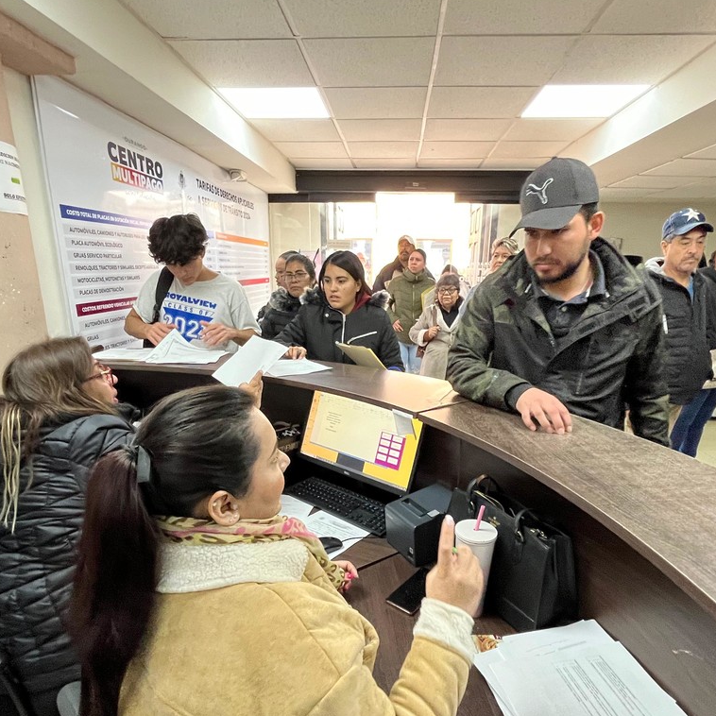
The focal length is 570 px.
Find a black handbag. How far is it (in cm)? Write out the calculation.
Location: (521, 559)
Edges: (475, 478), (559, 622)
Span in pixels = sqrt((559 - 475)^2 + (622 - 478)^2) = 167 px
Actual span: about 27.0 cm
Distance = focal length * actual span / span in pixels = 570 * 27.0 / 167 = 92.2 cm
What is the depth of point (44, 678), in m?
1.054
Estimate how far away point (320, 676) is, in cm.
60.1
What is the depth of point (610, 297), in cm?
125.1
